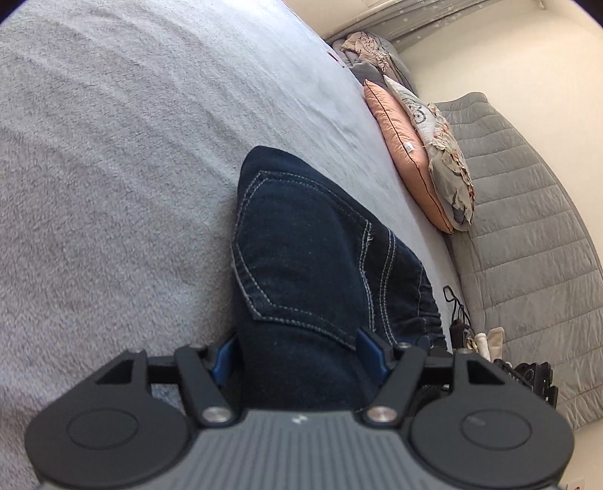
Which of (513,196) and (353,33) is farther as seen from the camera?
(353,33)

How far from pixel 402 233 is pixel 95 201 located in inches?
21.07

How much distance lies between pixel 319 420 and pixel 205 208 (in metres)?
0.157

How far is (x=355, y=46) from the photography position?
1.554m

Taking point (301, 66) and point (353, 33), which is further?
point (353, 33)

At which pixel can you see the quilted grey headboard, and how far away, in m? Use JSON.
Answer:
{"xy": [528, 225], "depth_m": 0.841}

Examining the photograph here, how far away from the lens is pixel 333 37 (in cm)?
167.6

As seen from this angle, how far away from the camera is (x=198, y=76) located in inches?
8.55

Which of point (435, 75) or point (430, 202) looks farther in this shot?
point (435, 75)

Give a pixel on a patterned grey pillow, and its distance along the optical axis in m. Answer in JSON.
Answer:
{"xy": [448, 173], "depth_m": 0.743}

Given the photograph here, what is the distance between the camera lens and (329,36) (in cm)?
167.6

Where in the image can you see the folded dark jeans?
(312,264)

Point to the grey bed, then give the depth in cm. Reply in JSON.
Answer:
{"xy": [112, 169], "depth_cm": 12.9}

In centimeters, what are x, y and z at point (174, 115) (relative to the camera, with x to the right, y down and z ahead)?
(-9.6, -11.5, 17.8)

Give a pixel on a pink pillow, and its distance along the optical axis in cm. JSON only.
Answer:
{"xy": [403, 150], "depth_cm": 78.0}

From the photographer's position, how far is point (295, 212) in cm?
17.2

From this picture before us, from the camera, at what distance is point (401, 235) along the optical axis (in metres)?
0.540

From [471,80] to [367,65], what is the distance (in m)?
0.777

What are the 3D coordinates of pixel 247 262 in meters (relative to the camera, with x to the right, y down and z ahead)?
(-0.026, -0.002, 0.138)

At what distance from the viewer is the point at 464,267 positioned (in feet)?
3.022

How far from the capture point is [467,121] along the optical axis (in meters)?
1.200

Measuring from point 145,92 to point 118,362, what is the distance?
7.65 inches
